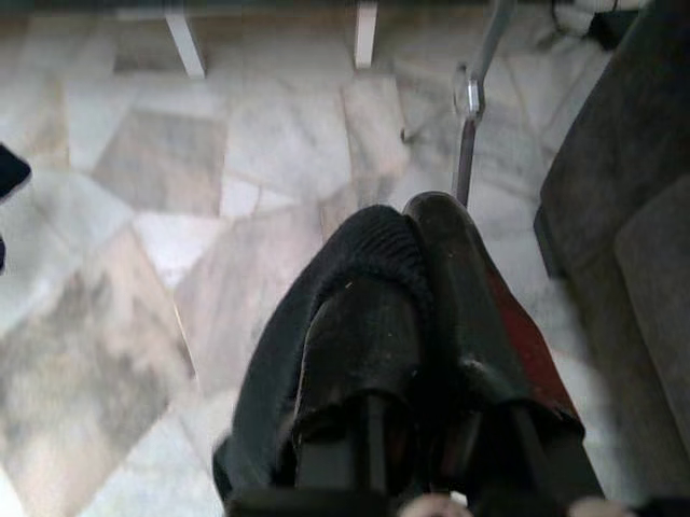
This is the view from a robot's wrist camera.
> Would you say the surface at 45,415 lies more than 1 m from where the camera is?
No.
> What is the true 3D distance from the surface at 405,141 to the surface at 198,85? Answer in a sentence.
In the real scene, the surface at 405,141 and the surface at 198,85 are separated by 0.497 m, point to point.
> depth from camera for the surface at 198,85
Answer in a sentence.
The surface at 198,85 has a depth from the camera of 1.011 m.
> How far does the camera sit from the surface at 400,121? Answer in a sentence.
From the viewpoint of this photo, the surface at 400,121 is 0.971 m away.
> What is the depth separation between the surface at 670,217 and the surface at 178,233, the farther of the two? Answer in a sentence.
The surface at 178,233 is farther from the camera than the surface at 670,217 by 0.396 m.
